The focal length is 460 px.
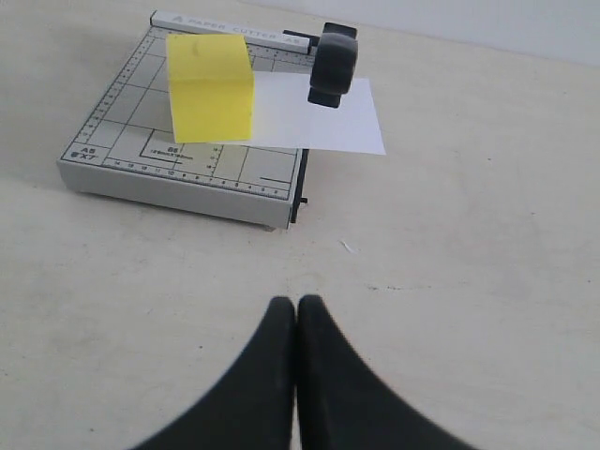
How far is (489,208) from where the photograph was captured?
416 mm

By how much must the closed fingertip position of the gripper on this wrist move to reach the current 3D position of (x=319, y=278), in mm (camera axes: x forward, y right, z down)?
(226, 16, 24)

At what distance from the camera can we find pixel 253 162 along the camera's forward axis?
14.40 inches

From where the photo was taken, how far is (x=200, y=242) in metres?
0.356

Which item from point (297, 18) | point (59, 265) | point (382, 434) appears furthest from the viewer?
point (297, 18)

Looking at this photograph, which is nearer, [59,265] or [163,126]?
[59,265]

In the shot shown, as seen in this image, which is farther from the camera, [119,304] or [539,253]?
[539,253]

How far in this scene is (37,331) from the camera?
29.7 cm

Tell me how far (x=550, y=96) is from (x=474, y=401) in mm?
402

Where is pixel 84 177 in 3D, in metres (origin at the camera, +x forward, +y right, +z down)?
(0.355, -0.163, -0.020)

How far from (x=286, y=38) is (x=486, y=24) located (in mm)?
281

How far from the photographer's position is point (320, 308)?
4.16 inches

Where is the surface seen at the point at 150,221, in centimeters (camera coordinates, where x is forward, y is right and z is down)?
(36.3, -11.6, 1.4)

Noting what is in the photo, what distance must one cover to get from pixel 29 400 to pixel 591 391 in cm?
35.6

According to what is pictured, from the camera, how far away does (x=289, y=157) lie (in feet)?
1.228

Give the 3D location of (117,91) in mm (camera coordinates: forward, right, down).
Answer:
(403, -157, -98)

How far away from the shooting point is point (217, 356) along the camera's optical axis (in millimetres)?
299

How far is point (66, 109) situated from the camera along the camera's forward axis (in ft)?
1.435

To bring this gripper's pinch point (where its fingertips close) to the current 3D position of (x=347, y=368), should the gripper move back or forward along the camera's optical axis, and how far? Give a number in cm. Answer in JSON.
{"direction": "back", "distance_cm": 3.8}

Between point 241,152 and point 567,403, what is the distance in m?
0.290

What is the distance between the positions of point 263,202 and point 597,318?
26.7 cm

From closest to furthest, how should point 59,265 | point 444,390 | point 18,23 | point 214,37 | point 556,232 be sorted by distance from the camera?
point 444,390 < point 59,265 < point 214,37 < point 556,232 < point 18,23

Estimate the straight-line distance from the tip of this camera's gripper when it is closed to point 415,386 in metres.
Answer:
0.215

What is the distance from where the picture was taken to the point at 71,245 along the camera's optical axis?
13.43 inches

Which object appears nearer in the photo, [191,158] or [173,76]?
[173,76]

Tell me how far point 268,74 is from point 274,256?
188 mm

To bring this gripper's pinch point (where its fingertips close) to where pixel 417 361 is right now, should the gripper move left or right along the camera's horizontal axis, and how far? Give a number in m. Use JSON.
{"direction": "right", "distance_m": 0.081}
